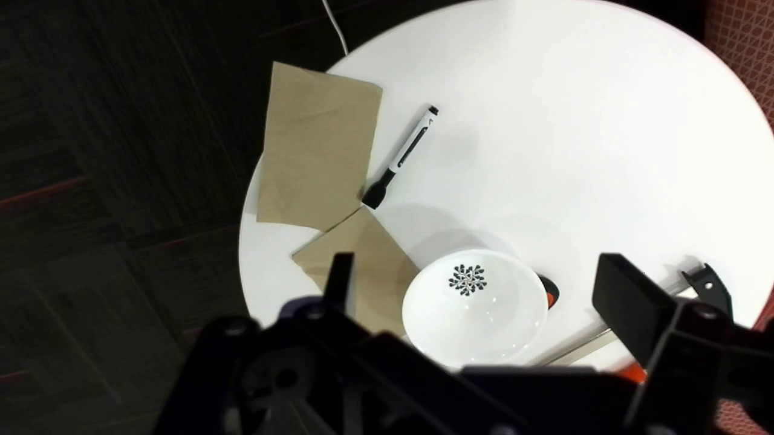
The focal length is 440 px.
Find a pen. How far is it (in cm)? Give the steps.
Pixel: (377, 191)
Opposite edges: (368, 205), (434, 106)
Span in pixels = √((434 − 368)² + (205 − 106)²) = 119 px
Real span ≈ 11.7 cm
Distance from the camera = focal length × real span / span in pixels = 440 × 11.7 / 119 = 43.3 cm
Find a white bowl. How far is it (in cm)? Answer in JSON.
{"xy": [474, 309], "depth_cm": 50.1}
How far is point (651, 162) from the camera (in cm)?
45.6
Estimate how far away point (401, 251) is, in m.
0.491
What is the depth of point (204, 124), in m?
1.098
